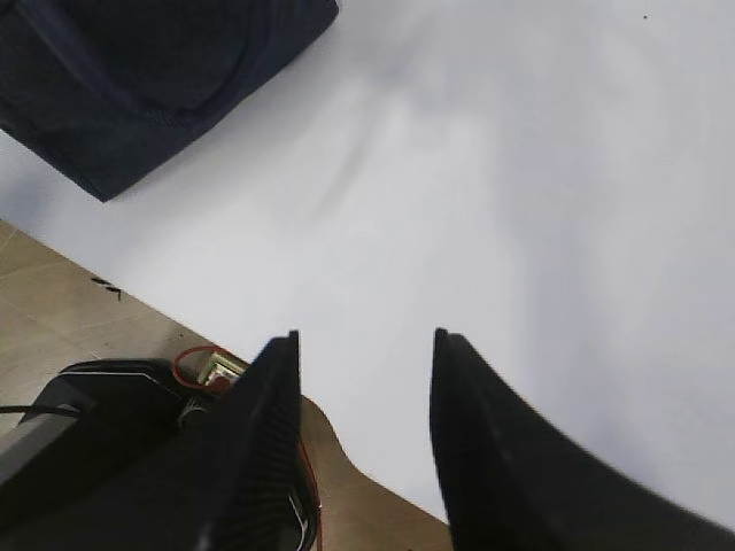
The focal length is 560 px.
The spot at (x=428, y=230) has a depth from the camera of 43.8cm.
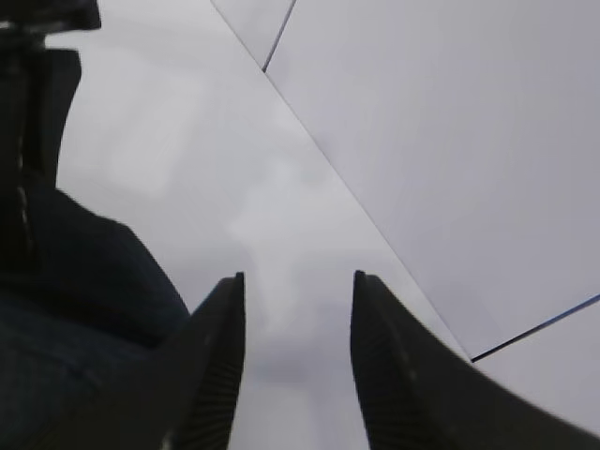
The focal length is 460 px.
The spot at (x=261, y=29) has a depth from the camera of 54.4cm.
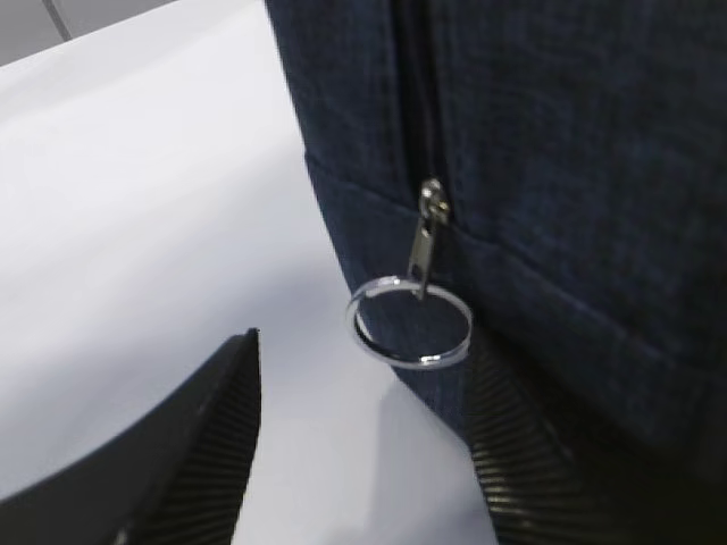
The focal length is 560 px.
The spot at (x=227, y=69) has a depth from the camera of 43.8cm.
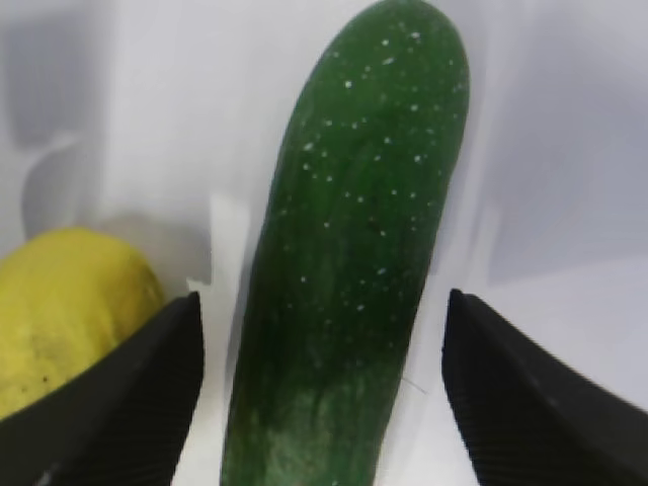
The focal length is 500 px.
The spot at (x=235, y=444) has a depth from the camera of 12.5cm.
